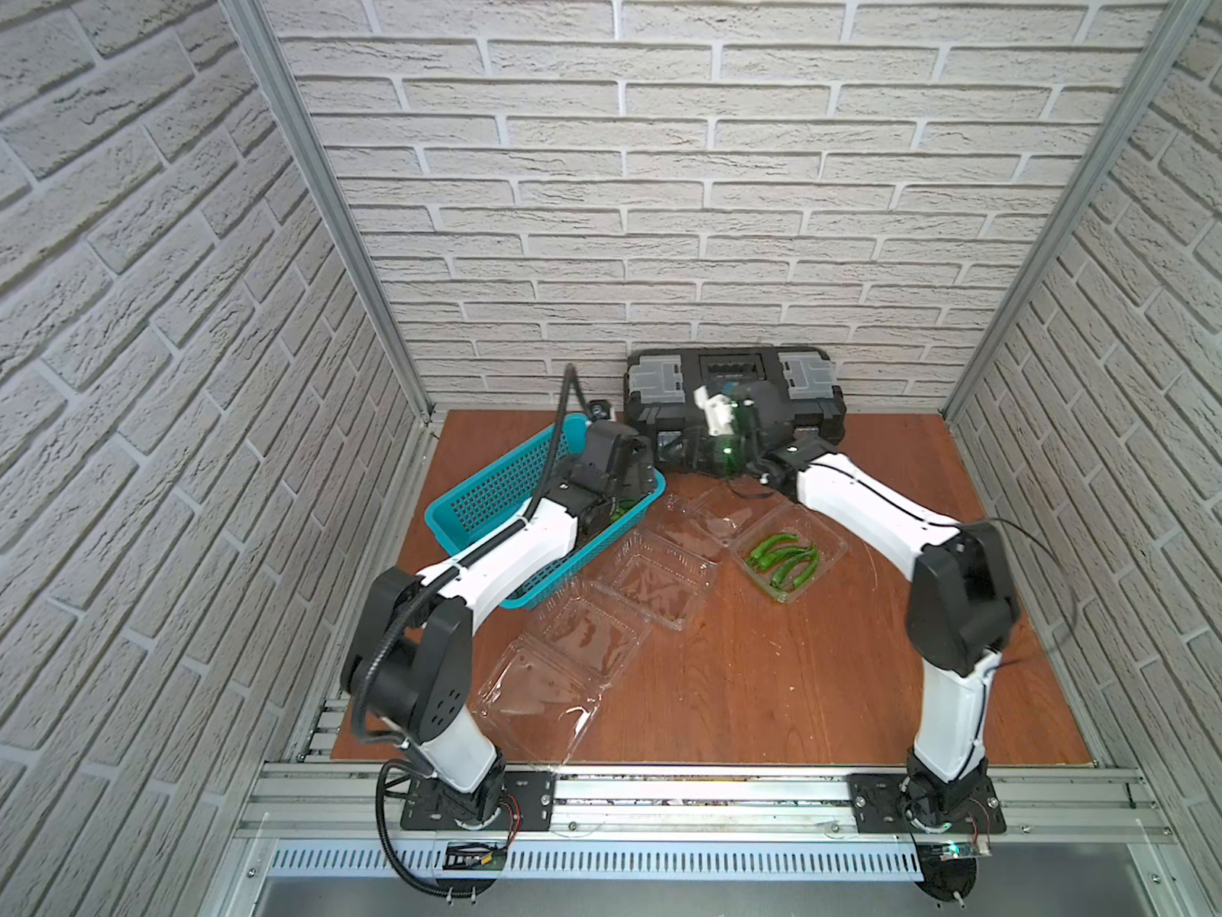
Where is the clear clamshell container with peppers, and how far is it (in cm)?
(555, 673), 83.4 cm
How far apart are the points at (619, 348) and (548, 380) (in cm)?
18.2
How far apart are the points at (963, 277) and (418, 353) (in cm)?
108.7
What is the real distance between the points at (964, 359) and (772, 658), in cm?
76.1
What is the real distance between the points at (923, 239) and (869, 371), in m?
0.300
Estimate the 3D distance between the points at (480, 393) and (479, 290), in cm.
26.7
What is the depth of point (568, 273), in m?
1.026
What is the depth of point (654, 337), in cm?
113.3
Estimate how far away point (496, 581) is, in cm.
51.2
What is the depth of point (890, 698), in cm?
85.4
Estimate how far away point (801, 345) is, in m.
1.156
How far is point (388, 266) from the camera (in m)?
1.009
